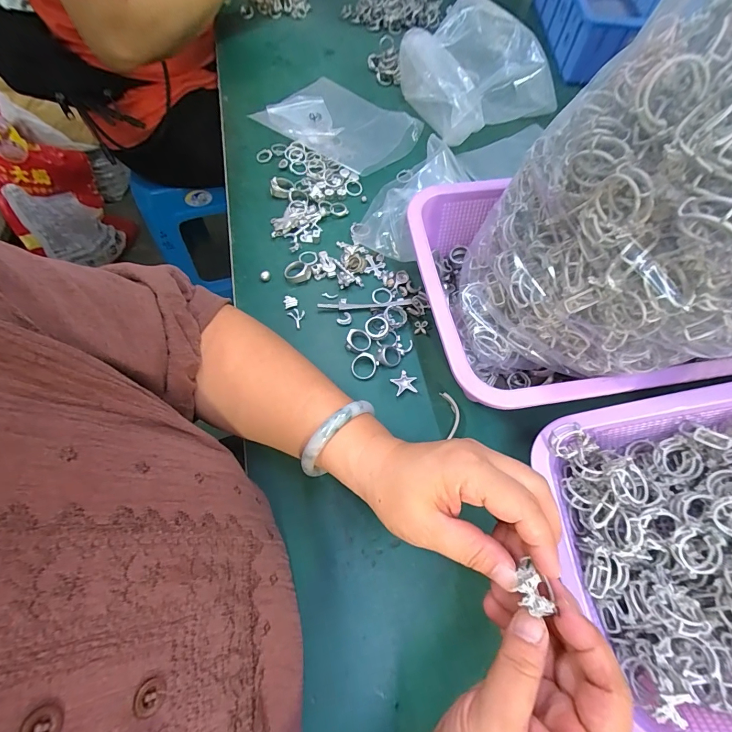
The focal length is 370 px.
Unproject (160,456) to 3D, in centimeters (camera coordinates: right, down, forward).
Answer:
(-11.3, 5.0, 20.4)

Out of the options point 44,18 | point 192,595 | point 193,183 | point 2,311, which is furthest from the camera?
point 193,183

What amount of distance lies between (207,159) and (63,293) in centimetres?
69.3

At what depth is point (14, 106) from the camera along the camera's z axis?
99.5cm

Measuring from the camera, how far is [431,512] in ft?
0.684

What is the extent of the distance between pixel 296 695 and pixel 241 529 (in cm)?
11.8

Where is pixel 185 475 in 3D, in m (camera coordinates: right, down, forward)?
(-0.101, 0.062, 0.208)

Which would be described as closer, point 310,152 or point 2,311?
point 2,311

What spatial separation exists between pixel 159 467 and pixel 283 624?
0.423 ft

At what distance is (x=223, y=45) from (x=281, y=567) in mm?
689

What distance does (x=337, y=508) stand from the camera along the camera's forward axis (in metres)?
0.300

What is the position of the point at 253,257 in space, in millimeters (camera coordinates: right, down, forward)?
(-123, -119, 405)

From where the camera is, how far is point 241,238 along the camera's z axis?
416mm

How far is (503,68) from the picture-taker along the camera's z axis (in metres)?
0.483

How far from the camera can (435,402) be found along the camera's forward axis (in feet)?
1.131

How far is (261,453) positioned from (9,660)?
0.196 metres

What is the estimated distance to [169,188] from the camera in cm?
78.1

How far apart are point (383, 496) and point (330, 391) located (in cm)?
8.9

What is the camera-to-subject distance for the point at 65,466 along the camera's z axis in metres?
0.161

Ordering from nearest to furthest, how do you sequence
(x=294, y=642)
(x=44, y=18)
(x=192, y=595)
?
(x=192, y=595)
(x=294, y=642)
(x=44, y=18)

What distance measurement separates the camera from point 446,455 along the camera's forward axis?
0.692ft

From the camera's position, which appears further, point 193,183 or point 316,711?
point 193,183

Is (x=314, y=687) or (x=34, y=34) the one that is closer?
(x=314, y=687)
